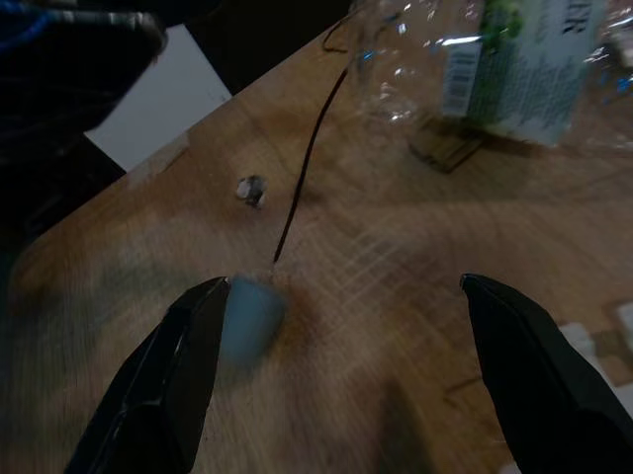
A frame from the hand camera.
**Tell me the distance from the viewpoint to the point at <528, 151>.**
about 18.4 cm

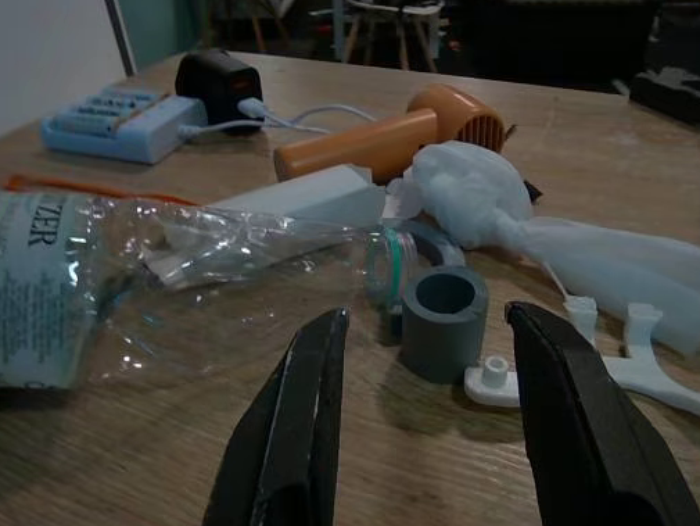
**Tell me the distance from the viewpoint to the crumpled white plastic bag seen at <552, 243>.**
about 22.5 cm

